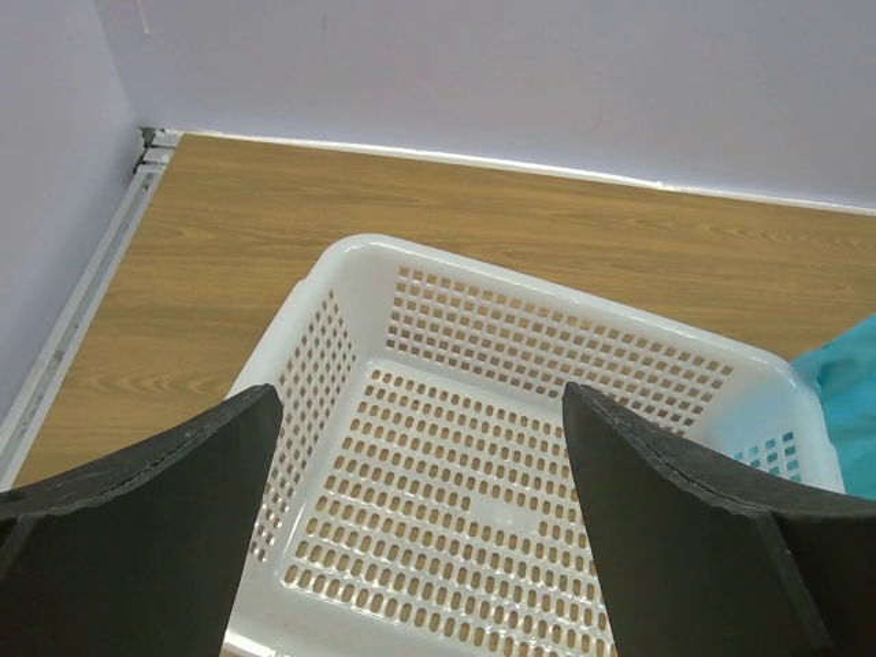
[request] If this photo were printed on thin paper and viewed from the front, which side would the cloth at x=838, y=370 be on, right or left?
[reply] right
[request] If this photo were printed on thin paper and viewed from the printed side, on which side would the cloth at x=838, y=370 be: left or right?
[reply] right
